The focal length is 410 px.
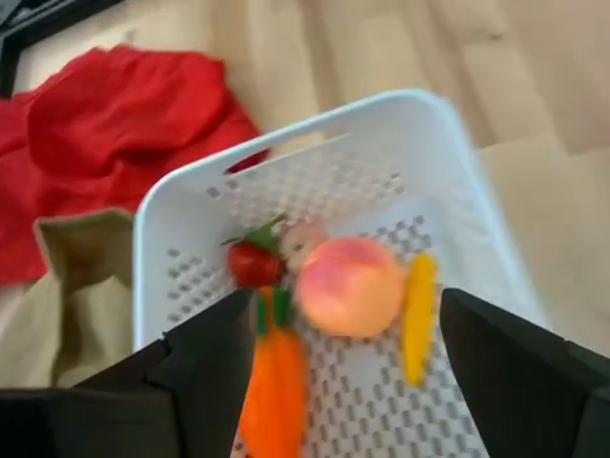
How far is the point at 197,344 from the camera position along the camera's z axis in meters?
0.072

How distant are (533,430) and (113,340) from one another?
213 mm

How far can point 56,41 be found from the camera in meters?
0.426

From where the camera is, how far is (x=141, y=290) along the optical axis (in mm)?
179

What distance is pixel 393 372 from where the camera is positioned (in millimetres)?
213

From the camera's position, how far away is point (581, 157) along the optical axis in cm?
22.7

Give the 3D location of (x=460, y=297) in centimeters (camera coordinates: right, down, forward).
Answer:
(3.7, 1.6, 9.6)

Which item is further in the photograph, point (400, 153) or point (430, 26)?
point (430, 26)

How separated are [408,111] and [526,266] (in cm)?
10.9

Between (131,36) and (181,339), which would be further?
(131,36)

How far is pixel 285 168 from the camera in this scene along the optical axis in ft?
0.668

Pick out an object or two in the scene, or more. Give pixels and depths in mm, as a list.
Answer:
- round pink-peach fruit [348, 285]: 193 mm
- orange carrot [272, 389]: 197 mm
- tupperware [184, 209]: 207 mm

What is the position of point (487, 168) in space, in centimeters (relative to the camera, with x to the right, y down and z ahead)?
(10.9, -3.6, 24.3)

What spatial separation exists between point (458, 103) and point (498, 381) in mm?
220

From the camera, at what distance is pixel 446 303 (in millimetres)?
100

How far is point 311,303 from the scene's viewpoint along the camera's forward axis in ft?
0.654

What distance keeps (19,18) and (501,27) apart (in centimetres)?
45.7

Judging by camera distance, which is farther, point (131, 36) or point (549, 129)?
point (131, 36)
